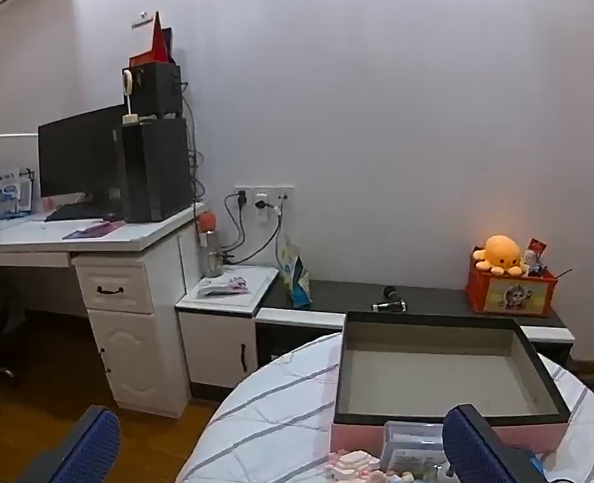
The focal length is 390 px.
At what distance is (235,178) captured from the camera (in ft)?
5.13

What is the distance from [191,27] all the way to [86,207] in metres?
0.90

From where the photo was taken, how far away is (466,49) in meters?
1.25

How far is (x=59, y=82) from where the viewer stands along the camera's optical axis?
62.03 inches

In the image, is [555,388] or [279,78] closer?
[555,388]

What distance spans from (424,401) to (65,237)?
1.28 meters

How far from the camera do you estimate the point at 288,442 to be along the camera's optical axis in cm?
39.0

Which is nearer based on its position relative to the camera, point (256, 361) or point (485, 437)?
point (485, 437)

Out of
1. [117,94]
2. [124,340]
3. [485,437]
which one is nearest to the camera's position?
[485,437]

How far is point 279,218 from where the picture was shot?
156.7 centimetres

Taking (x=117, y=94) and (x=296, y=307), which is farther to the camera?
(x=117, y=94)

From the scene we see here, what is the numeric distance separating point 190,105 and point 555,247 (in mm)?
1618

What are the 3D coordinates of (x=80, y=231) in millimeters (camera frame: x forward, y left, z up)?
(1273, 786, 58)

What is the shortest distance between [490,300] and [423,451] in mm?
1129

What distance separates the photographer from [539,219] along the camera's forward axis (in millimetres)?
1372

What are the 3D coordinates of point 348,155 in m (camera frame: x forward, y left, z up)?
(1.457, -0.197, 0.330)

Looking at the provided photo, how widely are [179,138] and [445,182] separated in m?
1.02

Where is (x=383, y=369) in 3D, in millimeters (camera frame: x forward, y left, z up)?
(519, -124, -177)

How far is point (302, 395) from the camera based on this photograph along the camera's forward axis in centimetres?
47.0

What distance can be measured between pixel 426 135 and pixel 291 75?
548mm

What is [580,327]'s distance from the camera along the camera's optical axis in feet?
4.71

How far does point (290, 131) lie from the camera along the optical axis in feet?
4.82

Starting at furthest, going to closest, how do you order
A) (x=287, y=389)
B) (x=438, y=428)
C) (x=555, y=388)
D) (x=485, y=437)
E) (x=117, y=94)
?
(x=117, y=94)
(x=287, y=389)
(x=555, y=388)
(x=438, y=428)
(x=485, y=437)
